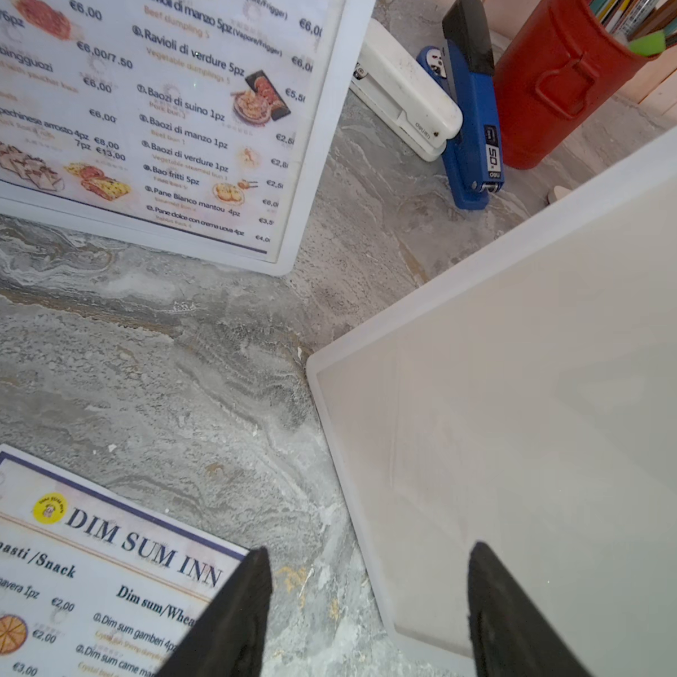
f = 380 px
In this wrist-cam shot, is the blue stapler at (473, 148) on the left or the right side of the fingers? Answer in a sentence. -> Pretty sure it's right.
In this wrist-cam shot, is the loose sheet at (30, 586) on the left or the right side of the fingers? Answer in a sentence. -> Pretty sure it's left.
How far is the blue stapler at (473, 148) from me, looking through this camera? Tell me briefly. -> Roughly 0.302 metres.
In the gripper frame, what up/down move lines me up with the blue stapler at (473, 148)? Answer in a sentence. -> It's 0.083 metres up.
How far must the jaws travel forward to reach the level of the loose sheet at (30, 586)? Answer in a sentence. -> I'd say 0.045 metres.
